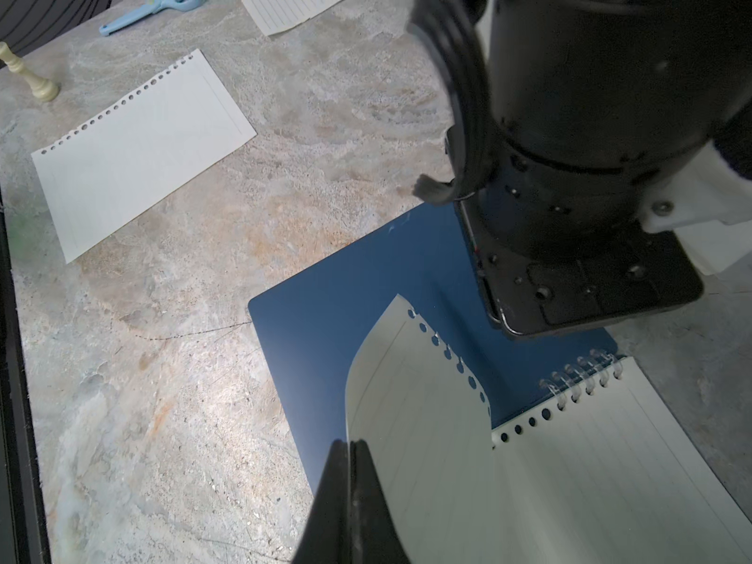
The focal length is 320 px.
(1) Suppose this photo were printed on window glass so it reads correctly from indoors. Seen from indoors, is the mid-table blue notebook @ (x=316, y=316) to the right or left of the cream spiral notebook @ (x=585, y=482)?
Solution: left
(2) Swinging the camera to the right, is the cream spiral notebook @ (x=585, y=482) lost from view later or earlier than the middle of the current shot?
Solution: later
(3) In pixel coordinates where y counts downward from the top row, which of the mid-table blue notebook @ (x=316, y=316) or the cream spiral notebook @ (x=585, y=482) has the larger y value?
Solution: the cream spiral notebook
